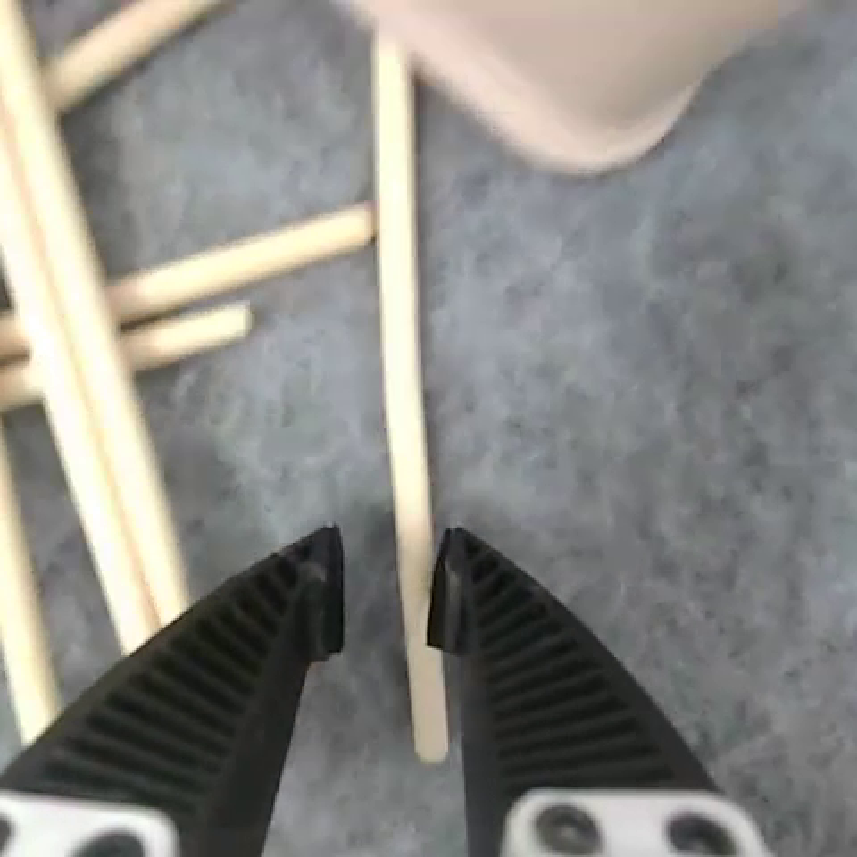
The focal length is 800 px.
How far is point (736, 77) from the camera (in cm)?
14.0
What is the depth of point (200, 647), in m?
0.10
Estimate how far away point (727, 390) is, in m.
0.14
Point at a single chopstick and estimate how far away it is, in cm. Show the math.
Location: (400, 395)
Edge pixels: (388, 43), (426, 763)
Span in the image = √((426 − 388)² + (763 − 43)²) = 721 px
Physical span ≈ 11.6 cm
Distance = focal length × physical span / span in the image = 800 × 11.6 / 721 = 12.9 cm
